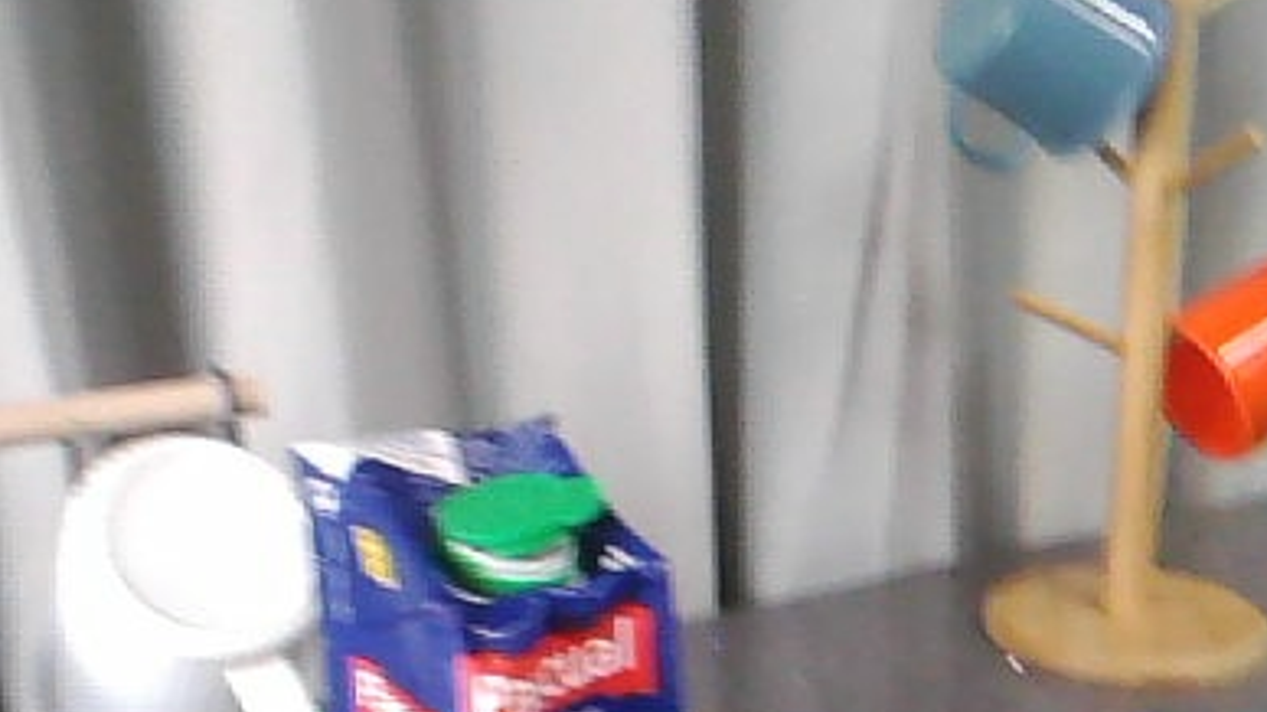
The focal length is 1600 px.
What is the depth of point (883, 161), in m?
0.774
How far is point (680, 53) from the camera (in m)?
0.717
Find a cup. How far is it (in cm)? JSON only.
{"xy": [1056, 44], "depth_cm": 67.6}
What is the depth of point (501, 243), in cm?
73.1
